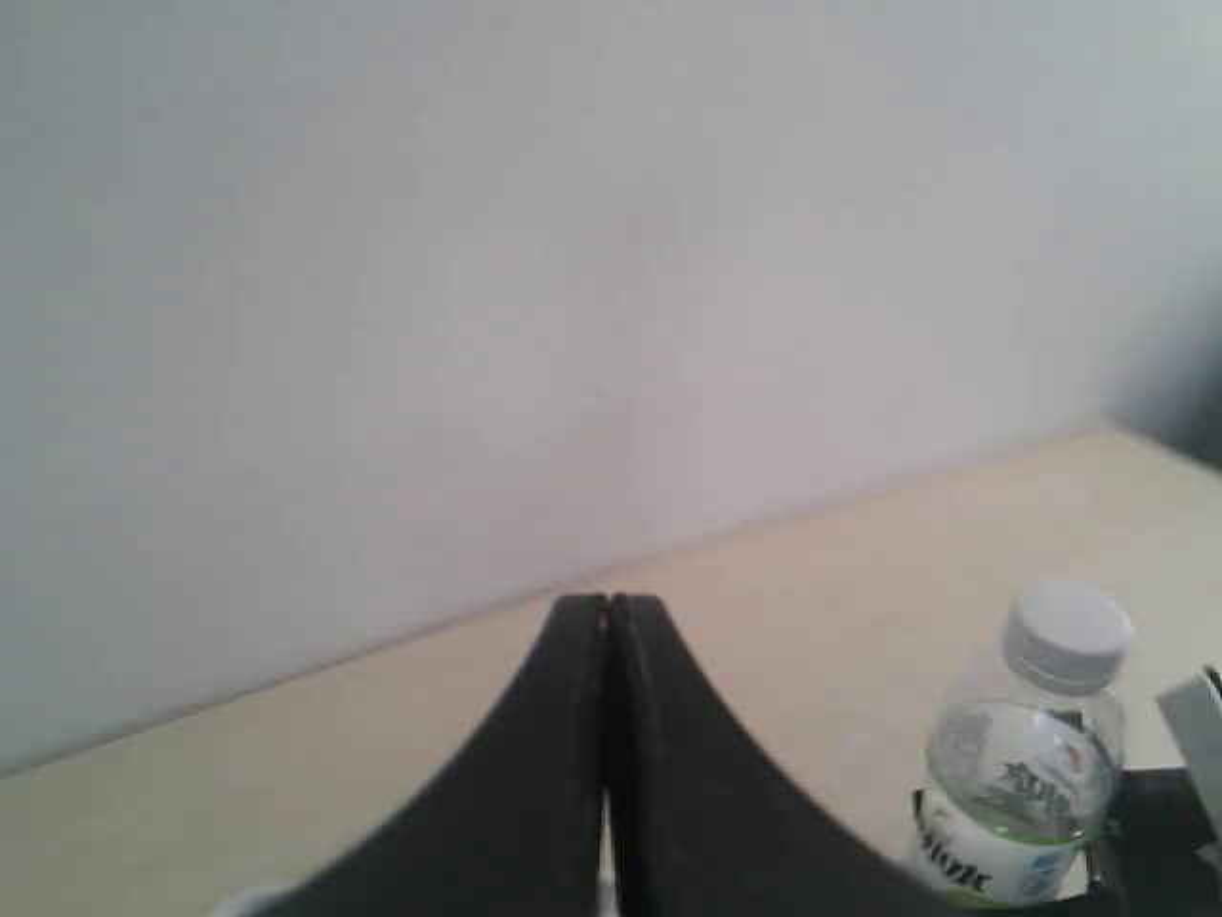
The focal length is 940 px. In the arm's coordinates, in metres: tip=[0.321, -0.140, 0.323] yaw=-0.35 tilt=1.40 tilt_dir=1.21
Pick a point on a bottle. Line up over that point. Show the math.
Bottle: at (1012, 812)
Going straight down, the gripper lands: below the image
Gap right in the image ≈ 0.165 m
Gap up in the image ≈ 0.150 m
Image right, in the arm's axes = (cos(yaw), sin(yaw)) = (cos(-0.35), sin(-0.35)) = (0.939, -0.343)
Image up, in the arm's axes = (-sin(yaw), cos(yaw)) = (0.343, 0.939)
Move = gap right × image right + gap up × image up = 0.165 × (0.939, -0.343) + 0.150 × (0.343, 0.939) = (0.206, 0.084) m
Target = tip + move = (0.321, -0.140) + (0.206, 0.084) = (0.527, -0.056) m
Distance to move = √(0.206² + 0.084²) = 0.222 m
Already lined up (within 0.02 m)? 0.222 ≥ 0.02, so no
